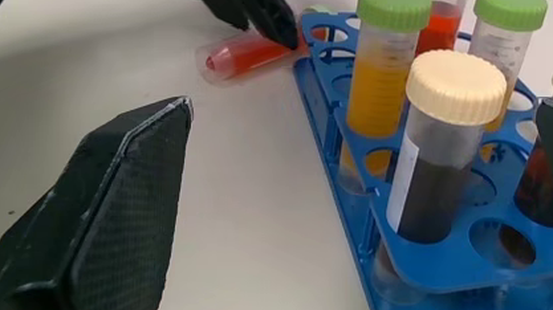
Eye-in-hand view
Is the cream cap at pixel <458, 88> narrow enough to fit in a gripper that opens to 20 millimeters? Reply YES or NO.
NO.
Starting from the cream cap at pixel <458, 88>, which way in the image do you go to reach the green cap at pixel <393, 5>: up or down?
Up.
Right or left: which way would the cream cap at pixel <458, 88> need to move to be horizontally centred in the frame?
Left.
